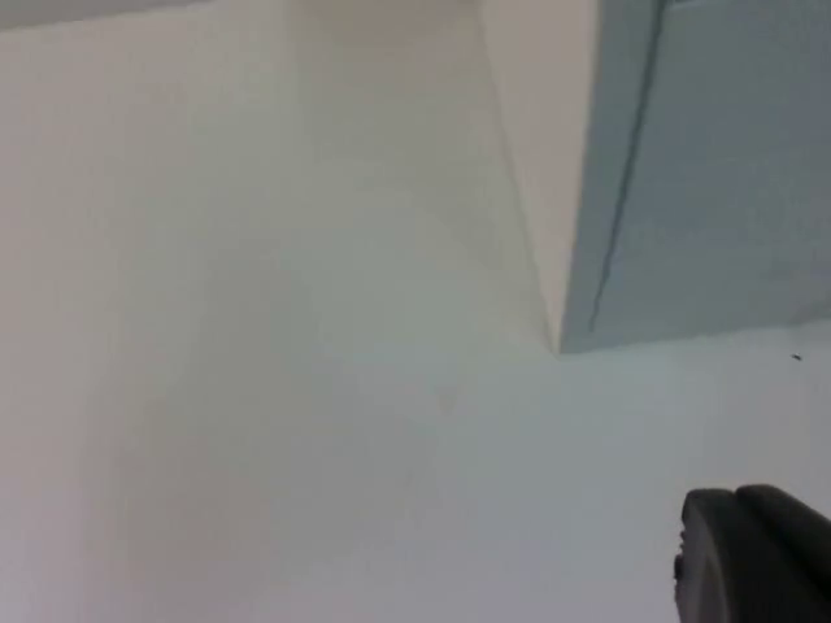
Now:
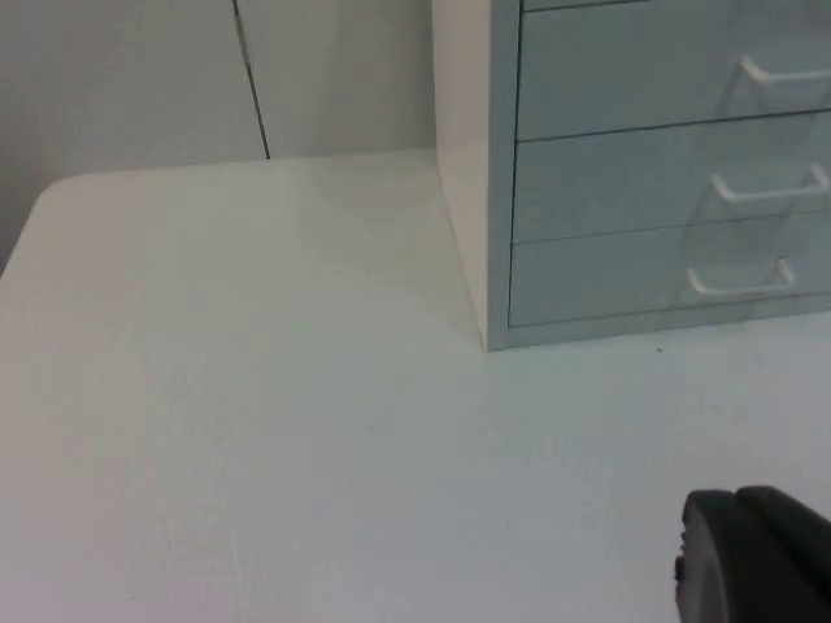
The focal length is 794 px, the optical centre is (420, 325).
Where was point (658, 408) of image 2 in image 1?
[791, 453]
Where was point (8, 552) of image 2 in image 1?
out of view
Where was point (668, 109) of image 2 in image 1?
out of view
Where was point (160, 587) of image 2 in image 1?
out of view
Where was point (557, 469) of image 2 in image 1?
[650, 553]
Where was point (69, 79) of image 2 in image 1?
out of view
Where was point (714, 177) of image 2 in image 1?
out of view
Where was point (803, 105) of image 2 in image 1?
out of view
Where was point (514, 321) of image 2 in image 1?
[598, 327]
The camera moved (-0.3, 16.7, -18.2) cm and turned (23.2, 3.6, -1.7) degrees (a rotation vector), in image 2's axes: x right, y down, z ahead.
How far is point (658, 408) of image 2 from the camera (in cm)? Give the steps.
In image 1: (791, 453)
Lens distortion: small
Corrected for the turn = (791, 453) rotated by (-23.2, -3.6, 1.7) degrees = (778, 831)
Disparity in y = 831 − 408 = 423 px
Pixels from centre = 831 − 325 = 506 px
Depth = (focal length × move down − pixels from centre × move ahead) ÷ disparity = (794 × 16.7 − 506 × (-18.2)) ÷ 423 = (13259.8 − (-9209.2)) ÷ 423 = 22469 ÷ 423 = 53.1 cm
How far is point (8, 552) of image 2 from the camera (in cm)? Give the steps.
In image 1: out of view, so can't triangulate
Depth ≈ 47.1 cm
